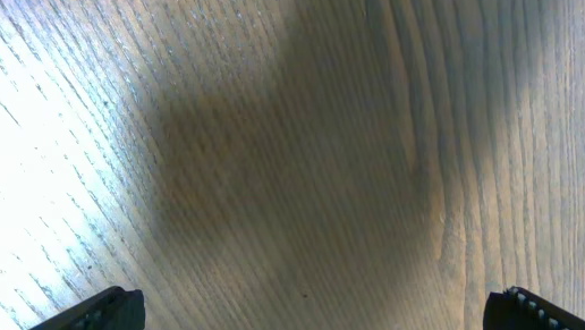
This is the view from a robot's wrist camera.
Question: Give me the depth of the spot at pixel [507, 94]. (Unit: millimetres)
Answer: Along the camera's viewing axis, the spot at pixel [507, 94] is 183 millimetres out.

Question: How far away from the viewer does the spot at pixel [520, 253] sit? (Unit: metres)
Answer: Seen from the camera, the spot at pixel [520, 253] lies at a depth of 0.223 metres.

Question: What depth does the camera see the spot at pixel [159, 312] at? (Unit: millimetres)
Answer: Measured from the camera, the spot at pixel [159, 312] is 156 millimetres away.

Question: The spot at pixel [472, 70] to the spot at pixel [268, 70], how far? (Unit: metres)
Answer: The straight-line distance between the spot at pixel [472, 70] and the spot at pixel [268, 70] is 0.100 metres.

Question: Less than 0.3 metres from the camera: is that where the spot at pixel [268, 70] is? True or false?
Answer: True.

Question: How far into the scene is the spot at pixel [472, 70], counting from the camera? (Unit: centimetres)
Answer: The spot at pixel [472, 70] is at a depth of 17.2 centimetres.

